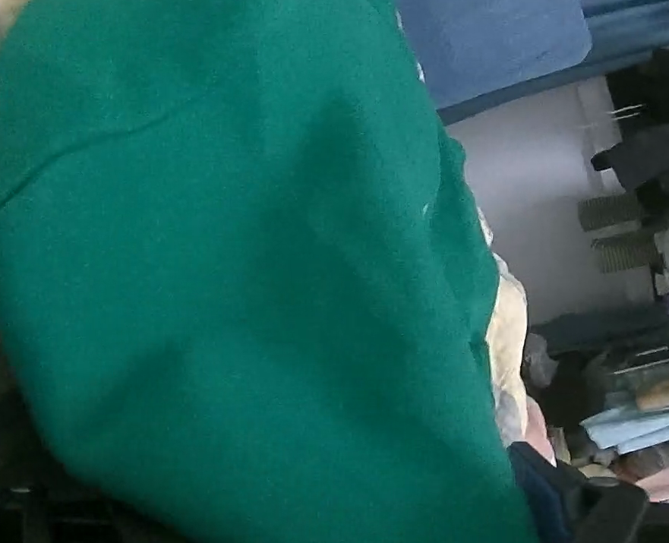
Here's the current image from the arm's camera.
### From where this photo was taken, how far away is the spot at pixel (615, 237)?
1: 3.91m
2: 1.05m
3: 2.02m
3

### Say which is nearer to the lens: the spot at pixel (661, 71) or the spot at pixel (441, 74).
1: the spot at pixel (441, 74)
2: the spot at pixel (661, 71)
1

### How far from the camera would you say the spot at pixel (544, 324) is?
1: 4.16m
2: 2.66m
2

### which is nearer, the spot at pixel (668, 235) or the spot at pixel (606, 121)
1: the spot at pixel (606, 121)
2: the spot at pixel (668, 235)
2

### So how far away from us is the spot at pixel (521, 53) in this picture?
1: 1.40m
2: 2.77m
1

